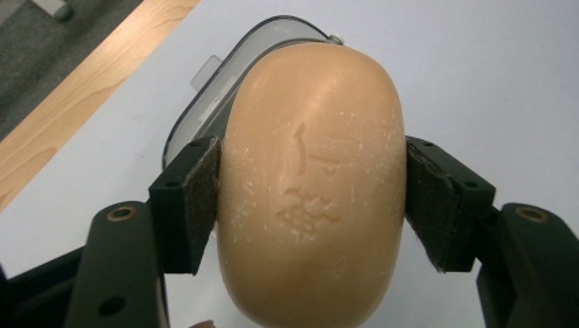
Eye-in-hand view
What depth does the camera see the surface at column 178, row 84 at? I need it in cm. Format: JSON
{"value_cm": 22.5}
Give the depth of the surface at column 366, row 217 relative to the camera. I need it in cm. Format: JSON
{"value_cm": 8.1}
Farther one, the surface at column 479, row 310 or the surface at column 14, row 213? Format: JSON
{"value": "surface at column 14, row 213"}
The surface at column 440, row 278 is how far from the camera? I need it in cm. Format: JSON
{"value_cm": 18.1}
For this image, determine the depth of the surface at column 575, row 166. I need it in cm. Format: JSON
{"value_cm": 19.2}
